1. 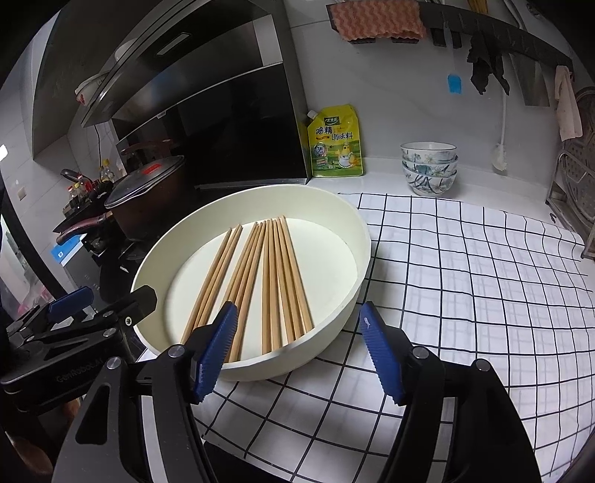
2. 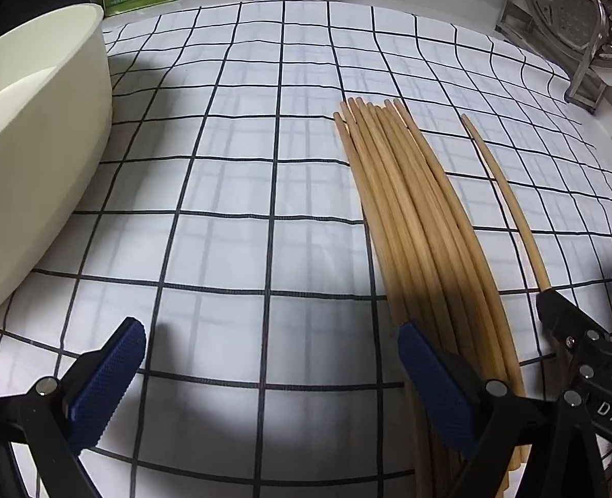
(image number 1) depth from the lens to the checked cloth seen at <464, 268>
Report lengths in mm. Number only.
252
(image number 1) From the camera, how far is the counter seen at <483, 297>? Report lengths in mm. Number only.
212
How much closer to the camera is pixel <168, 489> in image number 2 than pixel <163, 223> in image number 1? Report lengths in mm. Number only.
270
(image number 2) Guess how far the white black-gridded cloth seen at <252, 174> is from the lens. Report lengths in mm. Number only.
163
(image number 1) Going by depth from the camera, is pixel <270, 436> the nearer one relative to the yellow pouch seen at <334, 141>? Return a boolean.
True
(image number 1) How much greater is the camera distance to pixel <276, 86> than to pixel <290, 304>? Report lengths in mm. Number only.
154
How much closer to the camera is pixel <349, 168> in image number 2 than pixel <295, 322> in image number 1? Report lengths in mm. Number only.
50
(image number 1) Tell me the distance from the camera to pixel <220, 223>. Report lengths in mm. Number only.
366
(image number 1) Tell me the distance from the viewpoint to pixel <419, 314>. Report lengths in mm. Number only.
222
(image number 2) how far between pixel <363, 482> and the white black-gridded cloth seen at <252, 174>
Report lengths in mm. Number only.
155
